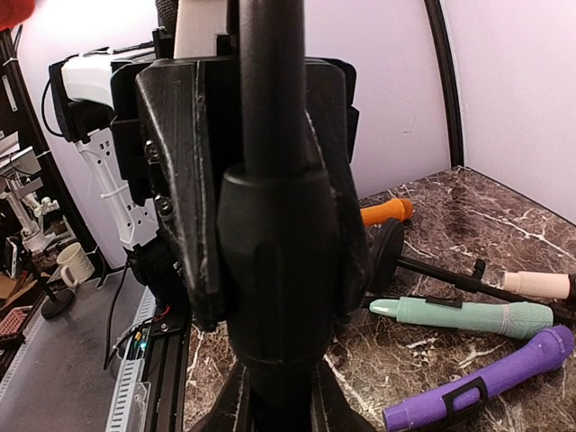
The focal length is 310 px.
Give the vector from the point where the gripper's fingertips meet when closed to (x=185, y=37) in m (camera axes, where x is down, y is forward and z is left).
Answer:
(-0.124, 0.012, 0.038)

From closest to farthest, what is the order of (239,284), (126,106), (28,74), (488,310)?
(239,284), (126,106), (488,310), (28,74)

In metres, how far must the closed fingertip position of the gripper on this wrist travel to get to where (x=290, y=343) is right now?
0.04

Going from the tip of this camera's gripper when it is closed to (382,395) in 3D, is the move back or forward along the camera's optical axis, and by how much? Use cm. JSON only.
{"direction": "forward", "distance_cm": 19.8}

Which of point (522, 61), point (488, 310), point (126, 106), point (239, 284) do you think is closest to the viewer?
point (239, 284)

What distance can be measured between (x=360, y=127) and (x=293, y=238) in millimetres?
709

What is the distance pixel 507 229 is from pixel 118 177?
0.66m

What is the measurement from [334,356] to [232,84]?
0.36 meters

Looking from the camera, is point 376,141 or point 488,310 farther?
point 376,141

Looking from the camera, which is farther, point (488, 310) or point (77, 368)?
point (77, 368)

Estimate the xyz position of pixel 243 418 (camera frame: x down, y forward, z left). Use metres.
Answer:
(0.049, 0.065, 0.009)

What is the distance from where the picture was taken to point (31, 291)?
186.4cm

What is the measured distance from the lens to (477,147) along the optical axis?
26.23 inches

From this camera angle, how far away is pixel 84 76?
0.28m

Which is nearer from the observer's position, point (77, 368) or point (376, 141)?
point (77, 368)

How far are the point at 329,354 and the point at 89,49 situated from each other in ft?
2.46

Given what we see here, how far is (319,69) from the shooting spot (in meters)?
0.09

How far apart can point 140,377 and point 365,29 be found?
82.0cm

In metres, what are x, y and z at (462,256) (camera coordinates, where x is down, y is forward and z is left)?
(0.064, 0.442, -0.299)

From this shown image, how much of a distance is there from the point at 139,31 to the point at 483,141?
837mm

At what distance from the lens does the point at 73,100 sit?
33.4 centimetres

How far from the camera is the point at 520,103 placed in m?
0.47

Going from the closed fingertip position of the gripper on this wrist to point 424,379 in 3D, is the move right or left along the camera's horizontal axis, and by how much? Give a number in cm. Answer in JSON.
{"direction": "right", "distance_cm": 16.4}

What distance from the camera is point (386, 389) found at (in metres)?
0.30

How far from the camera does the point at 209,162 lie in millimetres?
66

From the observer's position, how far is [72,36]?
50.3 cm

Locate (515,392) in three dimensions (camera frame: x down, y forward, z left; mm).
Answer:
(189, 226, -253)
